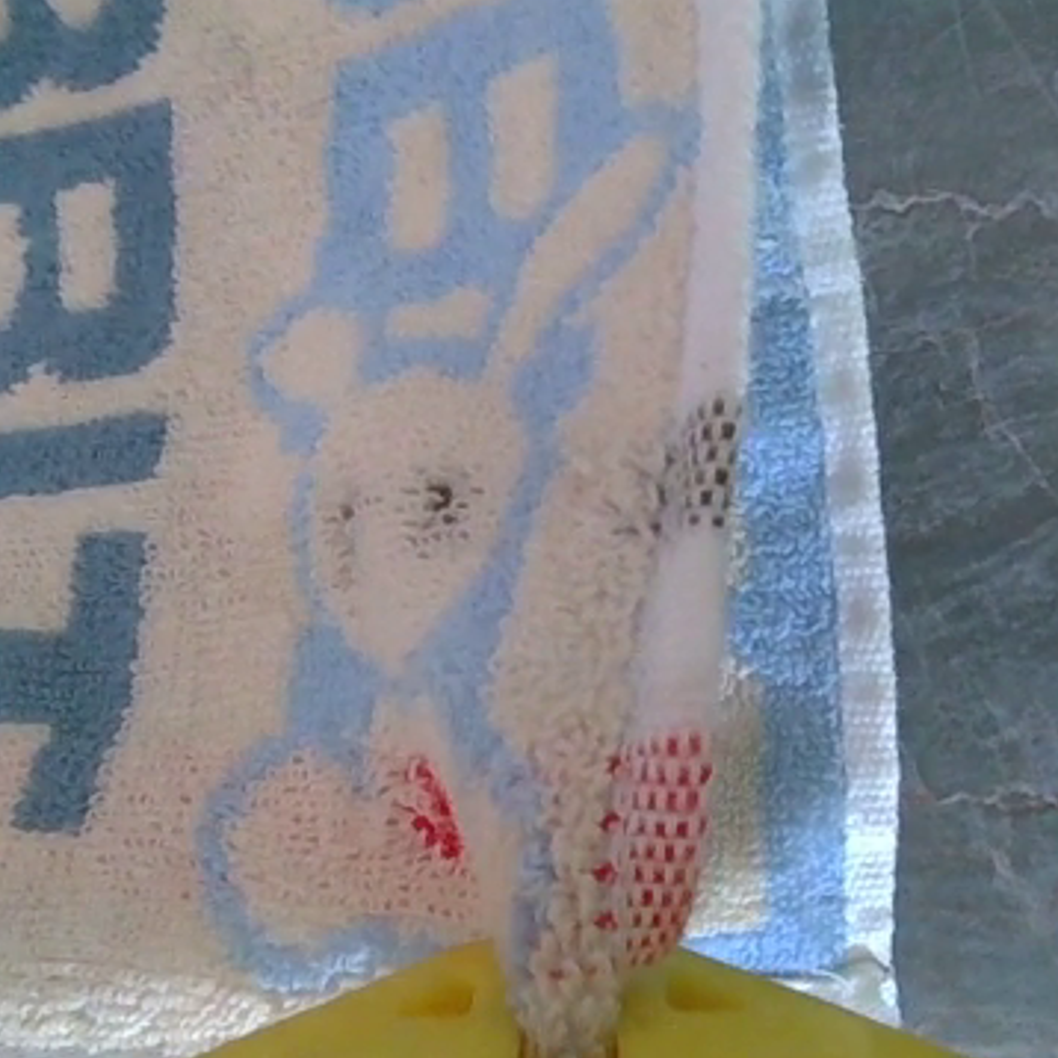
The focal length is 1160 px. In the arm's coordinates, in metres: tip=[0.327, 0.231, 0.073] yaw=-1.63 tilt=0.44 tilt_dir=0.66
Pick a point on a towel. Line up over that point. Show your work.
Towel: at (202, 391)
Spot straight below the gripper: (702, 787)
Offset right in the image: about -0.056 m
Offset up in the image: about 0.049 m
Image right, in the arm's axes = (cos(yaw), sin(yaw)) = (cos(-1.63), sin(-1.63)) = (-0.059, -0.998)
Image up, in the arm's axes = (-sin(yaw), cos(yaw)) = (0.998, -0.059)
Move = offset right * image right + offset up * image up = -0.056 * (-0.059, -0.998) + 0.049 * (0.998, -0.059) = (0.052, 0.053) m
Target = tip + move = (0.327, 0.231) + (0.052, 0.053) = (0.379, 0.284) m
Distance to move = sqrt(0.052^2 + 0.053^2) = 0.074 m
Lined up already (within 0.02 m)? 0.074 >= 0.02, so no
